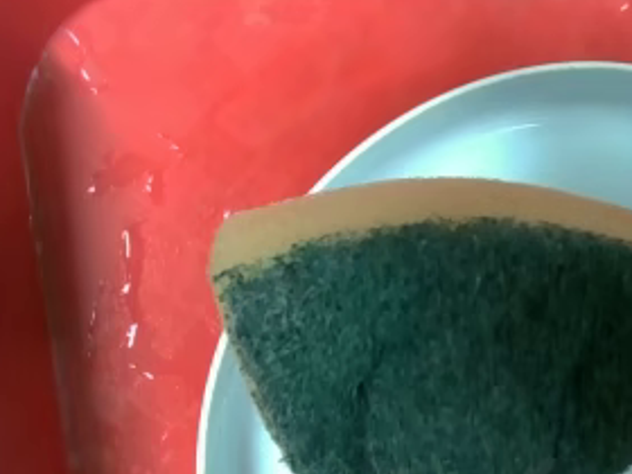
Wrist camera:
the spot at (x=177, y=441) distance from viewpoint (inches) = 7.1
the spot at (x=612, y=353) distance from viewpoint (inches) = 2.9
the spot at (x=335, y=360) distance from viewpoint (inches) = 3.1
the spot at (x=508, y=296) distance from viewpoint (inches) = 2.9
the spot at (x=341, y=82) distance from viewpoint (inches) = 7.0
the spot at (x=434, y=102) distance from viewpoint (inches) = 6.6
